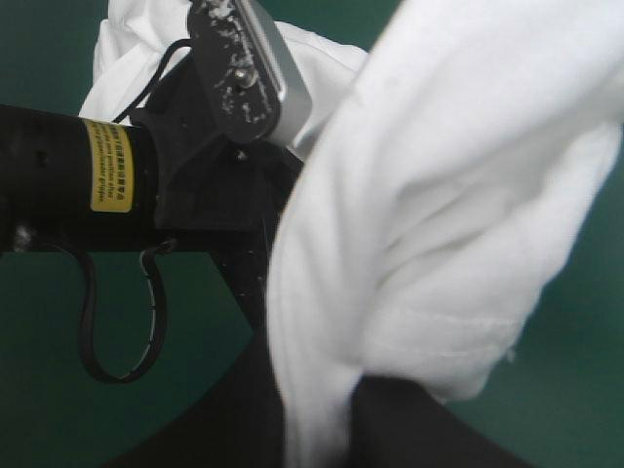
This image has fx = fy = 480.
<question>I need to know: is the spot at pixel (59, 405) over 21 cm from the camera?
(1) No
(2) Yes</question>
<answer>2</answer>
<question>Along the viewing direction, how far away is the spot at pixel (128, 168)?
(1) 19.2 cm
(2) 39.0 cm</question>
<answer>1</answer>
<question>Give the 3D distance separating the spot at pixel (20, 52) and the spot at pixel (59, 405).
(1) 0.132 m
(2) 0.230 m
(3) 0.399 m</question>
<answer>3</answer>
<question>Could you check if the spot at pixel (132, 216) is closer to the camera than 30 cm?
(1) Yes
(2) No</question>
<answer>1</answer>
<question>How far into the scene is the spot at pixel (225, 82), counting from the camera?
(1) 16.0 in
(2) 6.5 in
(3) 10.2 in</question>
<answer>2</answer>
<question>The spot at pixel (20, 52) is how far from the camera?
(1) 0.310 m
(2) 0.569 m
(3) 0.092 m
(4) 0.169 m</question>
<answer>2</answer>
